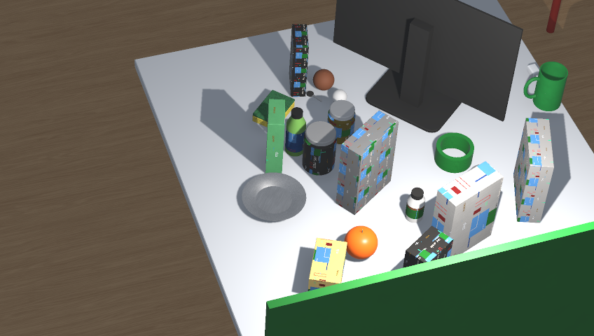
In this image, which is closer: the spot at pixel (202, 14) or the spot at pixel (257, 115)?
The nearer to the camera, of the spot at pixel (202, 14) and the spot at pixel (257, 115), is the spot at pixel (257, 115).
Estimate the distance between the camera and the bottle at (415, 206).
Relative to the camera, the bottle at (415, 206) sits at a depth of 3.72m.
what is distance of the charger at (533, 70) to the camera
The estimated depth of the charger at (533, 70) from the camera is 4.12m.
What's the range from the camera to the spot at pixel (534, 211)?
In this image, the depth of the spot at pixel (534, 211) is roughly 3.75m.
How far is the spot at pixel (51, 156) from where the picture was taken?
In camera coordinates, the spot at pixel (51, 156) has a depth of 4.82m.
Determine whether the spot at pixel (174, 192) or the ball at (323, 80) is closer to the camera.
Comparing how far the spot at pixel (174, 192) and the ball at (323, 80) are from the camera, the nearer is the ball at (323, 80).
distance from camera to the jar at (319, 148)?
The camera sees the jar at (319, 148) at a depth of 3.78m.
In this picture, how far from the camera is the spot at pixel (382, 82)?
The camera depth at the spot at pixel (382, 82) is 4.08m.
